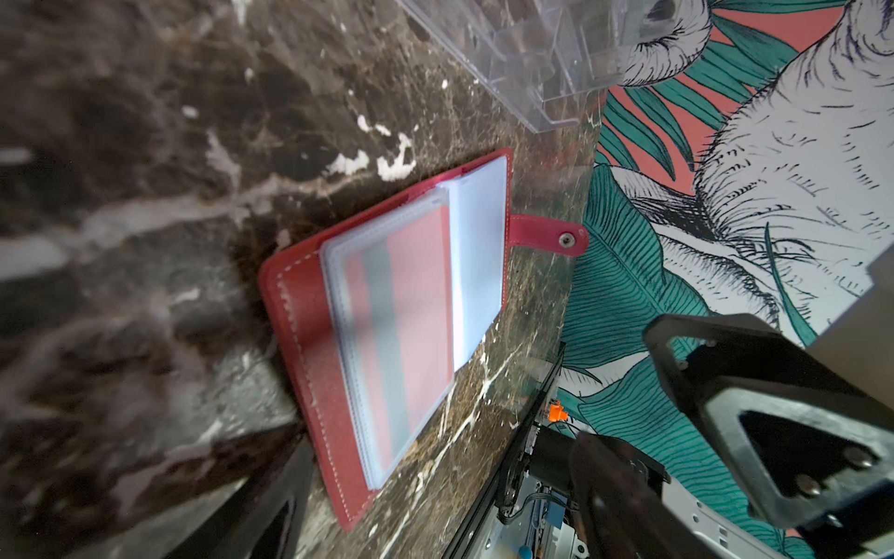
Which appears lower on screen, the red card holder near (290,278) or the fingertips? In the camera image, the fingertips appear lower than the red card holder near (290,278).
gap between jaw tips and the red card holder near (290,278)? 6.3 centimeters from the fingertips.
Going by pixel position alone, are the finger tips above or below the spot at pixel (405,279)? In the image, the finger tips are below the spot at pixel (405,279).
